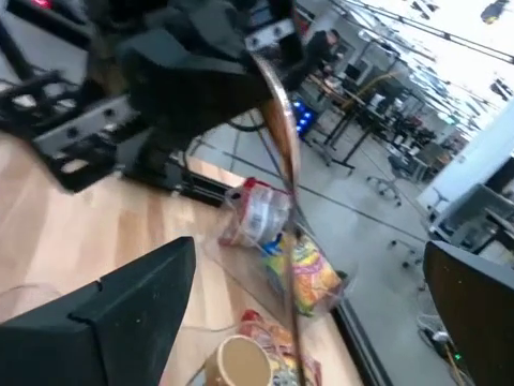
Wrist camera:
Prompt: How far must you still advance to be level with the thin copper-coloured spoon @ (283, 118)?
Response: 0.054 m

